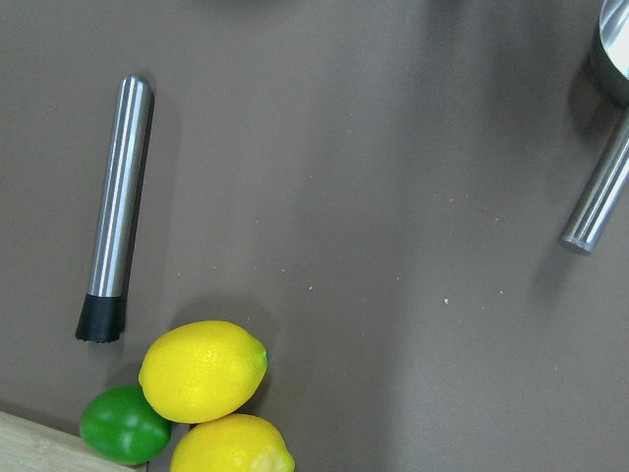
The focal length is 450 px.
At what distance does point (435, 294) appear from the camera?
322mm

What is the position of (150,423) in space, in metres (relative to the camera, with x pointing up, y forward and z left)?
(-0.134, 0.323, 0.117)

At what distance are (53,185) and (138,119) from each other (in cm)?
10.2

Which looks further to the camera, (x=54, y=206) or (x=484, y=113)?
(x=54, y=206)

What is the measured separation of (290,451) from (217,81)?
289mm

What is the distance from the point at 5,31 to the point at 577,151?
0.472 meters

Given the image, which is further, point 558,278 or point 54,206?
point 54,206

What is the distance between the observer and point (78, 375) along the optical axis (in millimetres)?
376

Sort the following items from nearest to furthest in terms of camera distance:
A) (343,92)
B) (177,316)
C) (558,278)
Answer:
(558,278) → (343,92) → (177,316)

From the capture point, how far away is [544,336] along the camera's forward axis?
307 mm

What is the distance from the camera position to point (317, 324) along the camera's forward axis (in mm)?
338

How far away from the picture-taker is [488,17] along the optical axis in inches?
12.46

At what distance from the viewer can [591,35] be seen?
30.3cm

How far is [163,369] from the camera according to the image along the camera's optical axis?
0.299 meters

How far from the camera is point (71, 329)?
0.378 m

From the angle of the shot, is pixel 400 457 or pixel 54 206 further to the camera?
pixel 54 206

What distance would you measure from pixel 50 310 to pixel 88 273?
0.048m

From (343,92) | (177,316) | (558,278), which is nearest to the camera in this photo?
(558,278)

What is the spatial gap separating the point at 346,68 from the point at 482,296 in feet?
0.627

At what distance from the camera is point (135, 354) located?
0.366m

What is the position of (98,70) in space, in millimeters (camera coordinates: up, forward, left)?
(136, 376, 180)

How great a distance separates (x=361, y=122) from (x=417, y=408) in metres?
0.210

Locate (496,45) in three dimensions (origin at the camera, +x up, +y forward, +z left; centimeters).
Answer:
(13.1, 31.5, -12.6)
